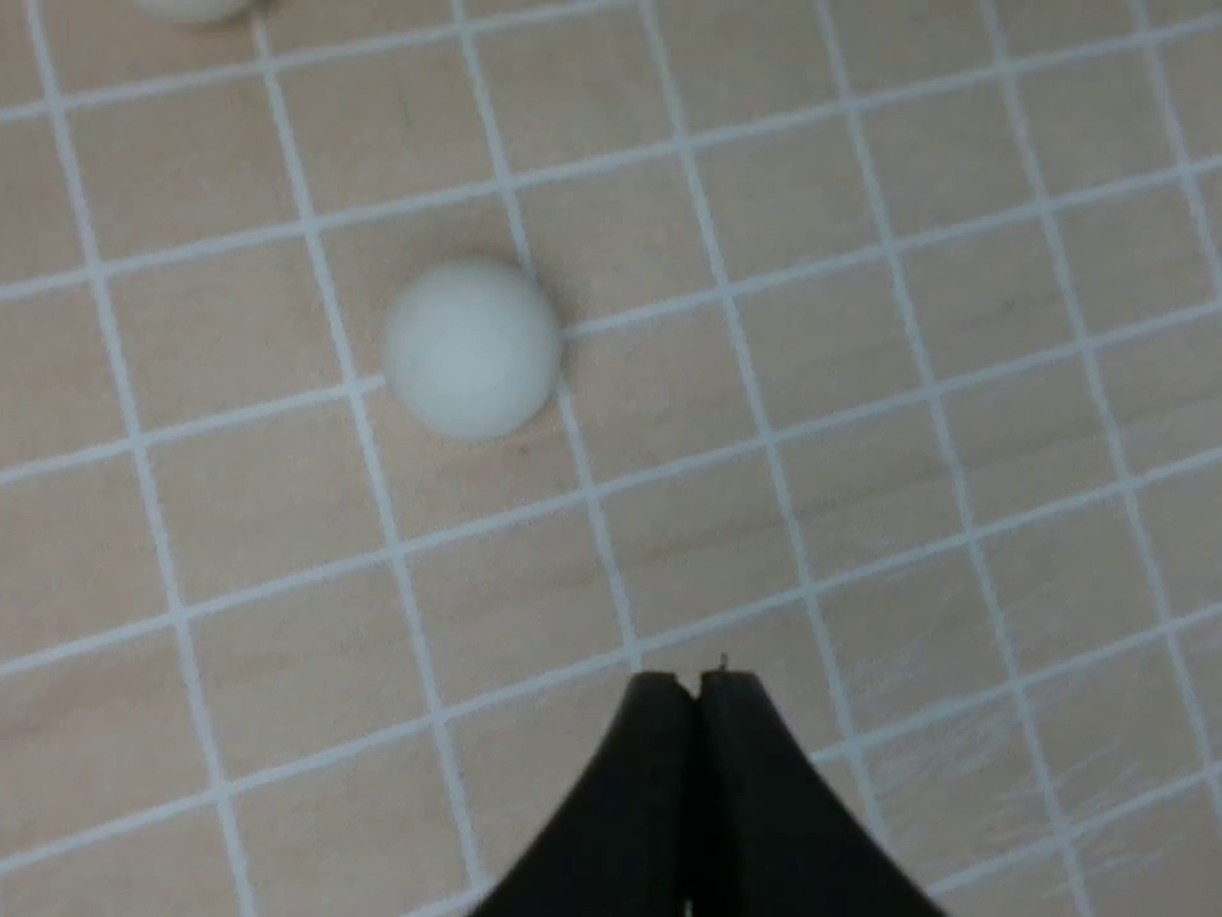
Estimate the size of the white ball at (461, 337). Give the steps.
Physical span ≈ 3.8 cm
Edges: (410, 286), (536, 412)
Apparent span = sqrt((536 - 410)^2 + (412 - 286)^2) = 178 px
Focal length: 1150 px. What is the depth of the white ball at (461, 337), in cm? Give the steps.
Depth = focal length * physical span / apparent span = 1150 * 3.8 / 178 = 24.6 cm
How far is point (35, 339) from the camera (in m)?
0.258
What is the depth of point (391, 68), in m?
0.285
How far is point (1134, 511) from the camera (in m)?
0.318
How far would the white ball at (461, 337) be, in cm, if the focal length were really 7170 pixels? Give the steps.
Depth = focal length * physical span / apparent span = 7170 * 3.8 / 178 = 153.1 cm
